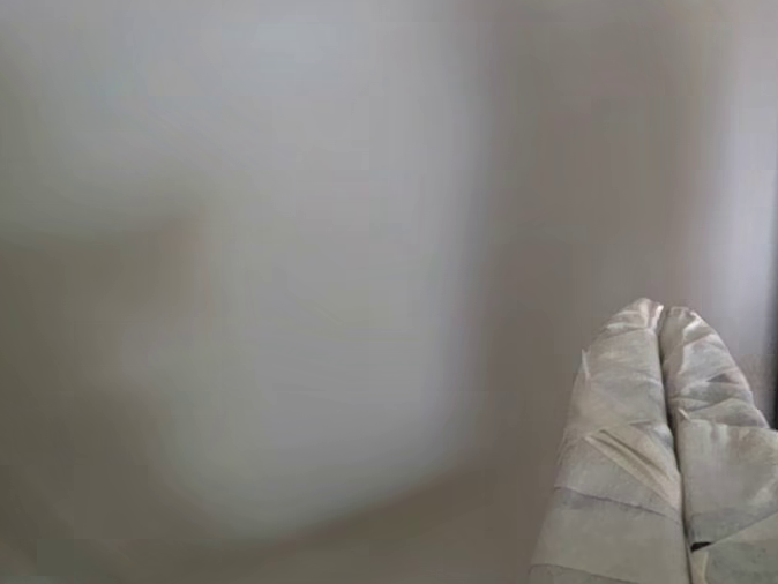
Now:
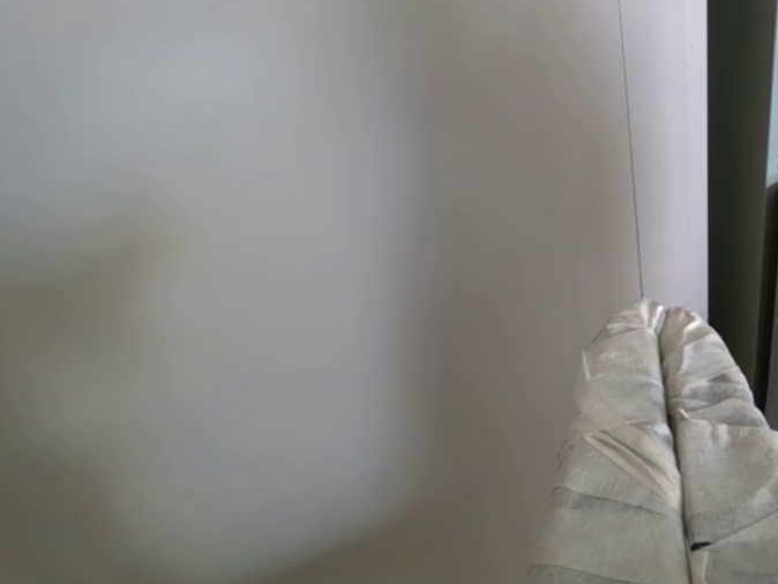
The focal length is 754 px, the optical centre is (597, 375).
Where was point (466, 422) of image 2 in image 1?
[538, 373]
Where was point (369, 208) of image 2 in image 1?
[469, 156]
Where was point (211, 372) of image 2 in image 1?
[316, 298]
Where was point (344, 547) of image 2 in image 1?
[416, 481]
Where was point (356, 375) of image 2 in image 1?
[442, 316]
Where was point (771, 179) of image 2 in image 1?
out of view
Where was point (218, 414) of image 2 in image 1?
[318, 339]
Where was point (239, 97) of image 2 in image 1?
[365, 42]
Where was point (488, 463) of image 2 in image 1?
[554, 416]
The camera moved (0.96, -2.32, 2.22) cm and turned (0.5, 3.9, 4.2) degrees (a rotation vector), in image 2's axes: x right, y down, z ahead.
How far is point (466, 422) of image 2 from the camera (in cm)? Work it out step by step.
In image 1: (538, 373)
Lens distortion: small
With the camera's turn undone = (538, 373) rotated by (-0.5, -3.9, -4.2) degrees = (486, 386)
Parallax in y = 386 - 422 = -36 px
Pixels from centre = 386 - 375 = 11 px
Depth = (focal length * move down - pixels from centre * move ahead) / parallax = (754 * (-2.32) - 11 * 2.22) / (-36) = (-1749.28 - 24.42) / (-36) = -1773.7 / (-36) = 49.3 cm
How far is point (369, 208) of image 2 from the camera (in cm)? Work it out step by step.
In image 1: (469, 156)
Lens distortion: small
With the camera's turn undone = (469, 156) rotated by (-0.5, -3.9, -4.2) degrees = (400, 172)
Parallax in y = 172 - 208 = -36 px
Pixels from centre = 172 - 375 = -203 px
Depth = (focal length * move down - pixels from centre * move ahead) / parallax = (754 * (-2.32) - (-203) * 2.22) / (-36) = (-1749.28 - (-450.66)) / (-36) = -1298.62 / (-36) = 36.1 cm
